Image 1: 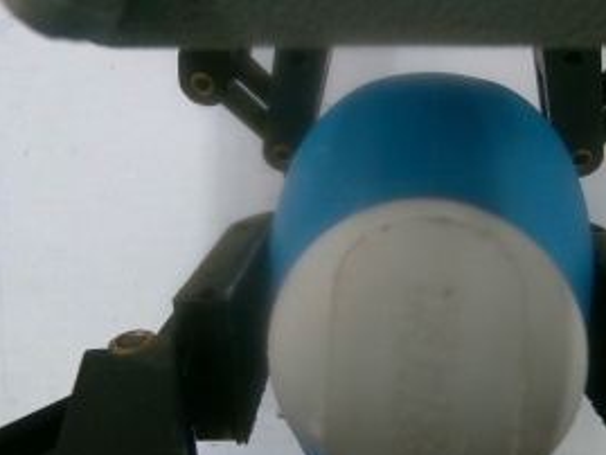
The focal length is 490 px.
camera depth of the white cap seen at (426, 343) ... 6.1 cm
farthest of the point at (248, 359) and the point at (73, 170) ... the point at (73, 170)
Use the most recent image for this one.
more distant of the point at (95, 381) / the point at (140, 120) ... the point at (140, 120)
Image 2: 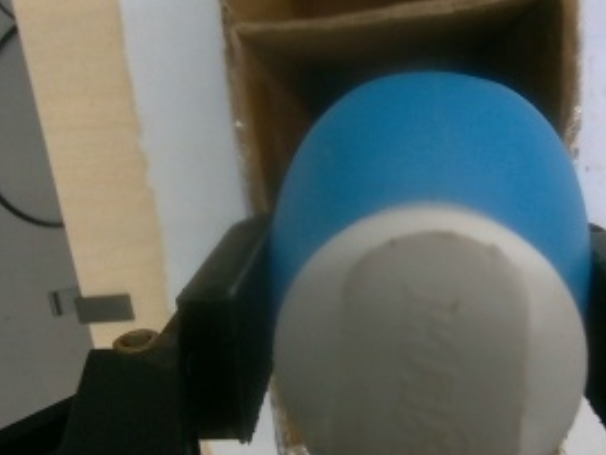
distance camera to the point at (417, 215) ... 6.3 cm
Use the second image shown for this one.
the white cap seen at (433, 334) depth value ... 6.2 cm
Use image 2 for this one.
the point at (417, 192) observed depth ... 6.9 cm
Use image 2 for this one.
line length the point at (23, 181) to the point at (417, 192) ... 120.4 cm
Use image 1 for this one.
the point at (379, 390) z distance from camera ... 6.3 cm
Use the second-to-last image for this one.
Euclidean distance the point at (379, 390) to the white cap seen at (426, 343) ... 0.9 cm
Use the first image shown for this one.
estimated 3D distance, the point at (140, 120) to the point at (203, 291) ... 32.0 cm
